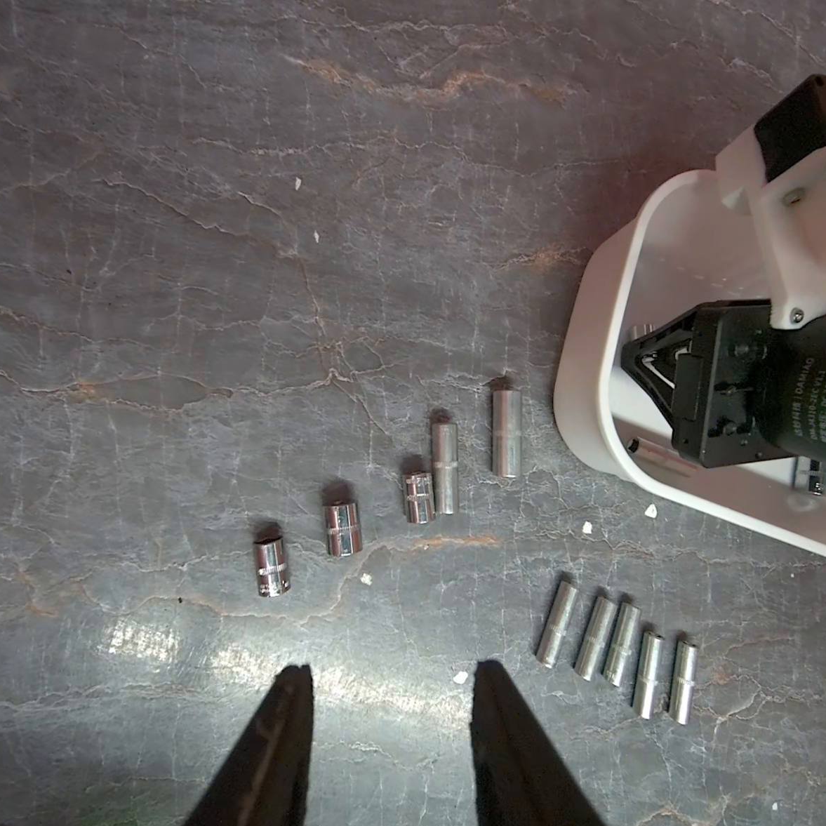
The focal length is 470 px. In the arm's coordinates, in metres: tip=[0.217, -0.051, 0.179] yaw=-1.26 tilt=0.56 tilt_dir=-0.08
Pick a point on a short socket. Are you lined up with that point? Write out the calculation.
Short socket: pixel (342, 513)
Where the gripper would land: (318, 531)
Gap right in the picture ~ 0.011 m
Gap up in the picture ~ 0.011 m
Picture right, in the arm's axes = (cos(yaw), sin(yaw)) = (cos(-1.26), sin(-1.26)) = (0.306, -0.952)
Picture up, in the arm's axes = (-sin(yaw), cos(yaw)) = (0.952, 0.306)
Move = gap right * picture right + gap up * picture up = 0.011 * (0.306, -0.952) + 0.011 * (0.952, 0.306) = (0.014, -0.007) m
Goal = tip + move = (0.217, -0.051) + (0.014, -0.007) = (0.231, -0.058) m
Distance to move = sqrt(0.014**2 + (-0.007)**2) = 0.016 m
Lined up (within 0.02 m)? 0.016 < 0.02, so yes
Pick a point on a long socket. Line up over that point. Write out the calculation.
Long socket: pixel (547, 653)
Where the gripper would land: (318, 531)
Gap right in the picture ~ 0.136 m
Gap up in the picture ~ -0.072 m
Picture right, in the arm's axes = (cos(yaw), sin(yaw)) = (cos(-1.26), sin(-1.26)) = (0.306, -0.952)
Picture up, in the arm's axes = (-sin(yaw), cos(yaw)) = (0.952, 0.306)
Move = gap right * picture right + gap up * picture up = 0.136 * (0.306, -0.952) + (-0.072) * (0.952, 0.306) = (-0.027, -0.152) m
Goal = tip + move = (0.217, -0.051) + (-0.027, -0.152) = (0.190, -0.203) m
Distance to move = sqrt((-0.027)**2 + (-0.152)**2) = 0.154 m
Already lined up (within 0.02 m)? 0.154 >= 0.02, so no
